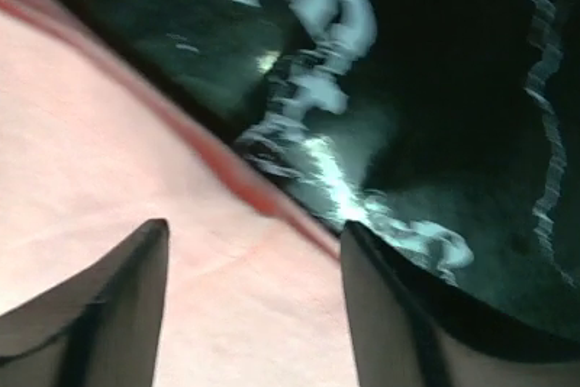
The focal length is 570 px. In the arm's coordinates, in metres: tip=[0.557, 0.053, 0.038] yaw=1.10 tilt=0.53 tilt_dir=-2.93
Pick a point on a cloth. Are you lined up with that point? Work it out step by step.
Cloth: at (32, 150)
Going straight down, the gripper lands at: (278, 195)
Error right in the image ≈ -0.082 m
Error up in the image ≈ 0.005 m
Image right, in the arm's axes = (cos(yaw), sin(yaw)) = (cos(1.10), sin(1.10)) = (0.454, 0.891)
Image up, in the arm's axes = (-sin(yaw), cos(yaw)) = (-0.891, 0.454)
Move = error right × image right + error up × image up = -0.082 × (0.454, 0.891) + 0.005 × (-0.891, 0.454) = (-0.042, -0.071) m
Target = tip + move = (0.557, 0.053) + (-0.042, -0.071) = (0.515, -0.018) m
Length of the move = √((-0.042)² + (-0.071)²) = 0.082 m
Lined up (within 0.02 m)? 0.082 ≥ 0.02, so no
